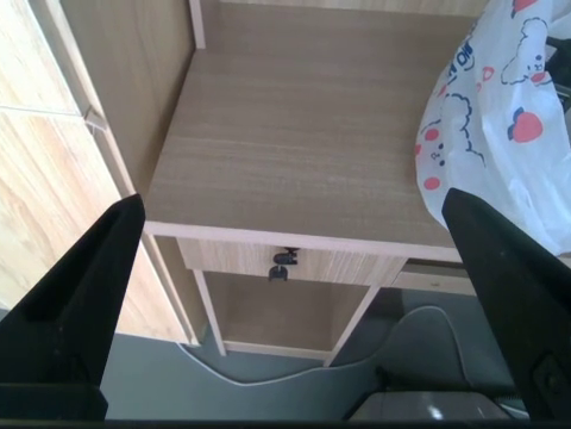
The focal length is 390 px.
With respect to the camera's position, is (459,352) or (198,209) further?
(459,352)

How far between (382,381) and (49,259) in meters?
0.85

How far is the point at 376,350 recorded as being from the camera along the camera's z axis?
3.586 ft

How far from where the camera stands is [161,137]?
55.1 centimetres

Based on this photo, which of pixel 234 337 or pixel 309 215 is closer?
pixel 309 215

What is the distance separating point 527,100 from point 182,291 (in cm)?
64.3

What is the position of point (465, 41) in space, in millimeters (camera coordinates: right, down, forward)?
(197, -190, 458)

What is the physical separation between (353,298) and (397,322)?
0.46m

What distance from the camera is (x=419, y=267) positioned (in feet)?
1.78

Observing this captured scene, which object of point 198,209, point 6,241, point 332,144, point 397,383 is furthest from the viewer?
point 397,383

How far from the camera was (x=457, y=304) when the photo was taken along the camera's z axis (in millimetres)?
1203

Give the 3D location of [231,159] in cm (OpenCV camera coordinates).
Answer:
(-6.9, -6.8, 50.0)

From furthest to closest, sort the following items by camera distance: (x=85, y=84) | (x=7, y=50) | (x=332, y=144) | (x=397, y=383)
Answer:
(x=397, y=383) > (x=332, y=144) > (x=85, y=84) > (x=7, y=50)

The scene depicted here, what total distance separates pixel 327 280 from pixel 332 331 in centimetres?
44.6

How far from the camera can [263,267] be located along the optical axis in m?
0.53

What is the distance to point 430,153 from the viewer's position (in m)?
0.47

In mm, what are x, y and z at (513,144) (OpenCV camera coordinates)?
(203, -62, 375)

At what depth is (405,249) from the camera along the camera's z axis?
453 mm

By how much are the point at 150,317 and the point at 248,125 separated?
0.52 m

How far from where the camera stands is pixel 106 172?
1.425ft

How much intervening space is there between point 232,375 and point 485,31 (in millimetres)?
921

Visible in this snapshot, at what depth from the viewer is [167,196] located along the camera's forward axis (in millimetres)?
460
